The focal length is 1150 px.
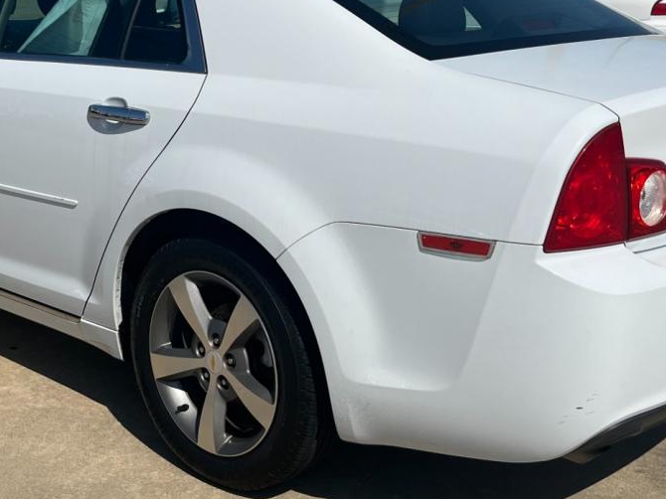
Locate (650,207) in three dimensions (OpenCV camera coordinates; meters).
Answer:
(0.76, -0.10, 2.80)

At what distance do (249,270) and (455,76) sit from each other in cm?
75

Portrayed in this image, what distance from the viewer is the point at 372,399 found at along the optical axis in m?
2.93

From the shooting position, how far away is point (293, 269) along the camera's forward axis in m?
2.95

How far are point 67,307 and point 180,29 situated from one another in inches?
38.6

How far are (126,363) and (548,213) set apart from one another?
176 centimetres

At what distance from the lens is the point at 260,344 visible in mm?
3204

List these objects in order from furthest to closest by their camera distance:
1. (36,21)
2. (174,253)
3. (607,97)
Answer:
1. (36,21)
2. (174,253)
3. (607,97)

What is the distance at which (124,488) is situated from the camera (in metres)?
3.38

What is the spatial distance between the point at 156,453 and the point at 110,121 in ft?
3.44

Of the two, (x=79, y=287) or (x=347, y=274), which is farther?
(x=79, y=287)

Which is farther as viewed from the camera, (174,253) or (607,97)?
(174,253)

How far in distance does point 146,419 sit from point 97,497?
0.56 metres

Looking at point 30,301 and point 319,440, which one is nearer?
point 319,440

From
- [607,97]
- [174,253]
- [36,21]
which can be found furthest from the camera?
[36,21]

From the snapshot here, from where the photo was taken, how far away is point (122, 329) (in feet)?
11.7

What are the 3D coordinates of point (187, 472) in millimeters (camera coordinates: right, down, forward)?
(-443, 676, 3500)

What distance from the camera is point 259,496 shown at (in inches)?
132

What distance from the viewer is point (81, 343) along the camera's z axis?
179 inches

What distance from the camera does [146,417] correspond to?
387 centimetres

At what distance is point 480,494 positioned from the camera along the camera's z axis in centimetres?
347

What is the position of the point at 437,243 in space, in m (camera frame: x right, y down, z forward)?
(0.25, -0.02, 2.74)

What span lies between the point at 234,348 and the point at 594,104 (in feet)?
3.90
